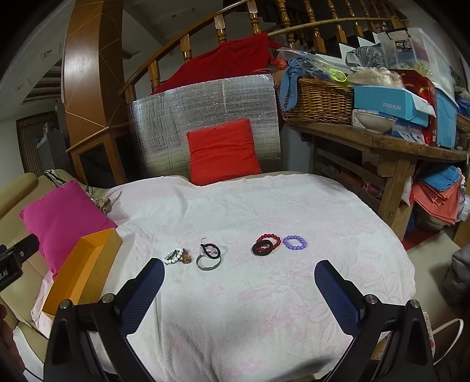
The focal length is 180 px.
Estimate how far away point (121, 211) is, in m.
0.75
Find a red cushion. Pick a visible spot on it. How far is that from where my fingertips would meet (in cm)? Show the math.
Where the fingertips would meet: at (239, 257), depth ~ 12.9 cm
Red cushion: at (222, 151), depth ~ 102.2 cm
Ahead = object depth - fingertip depth = 102.2 - 12.9 = 89.3 cm
Right of the fingertips ~ -9.1 cm
Down from the fingertips ~ -36.3 cm
Straight-line distance = sqrt(ahead**2 + right**2 + down**2) = sqrt(89.3**2 + (-9.1)**2 + (-36.3)**2) = 96.8 cm
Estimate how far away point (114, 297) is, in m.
0.06
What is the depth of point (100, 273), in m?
0.38
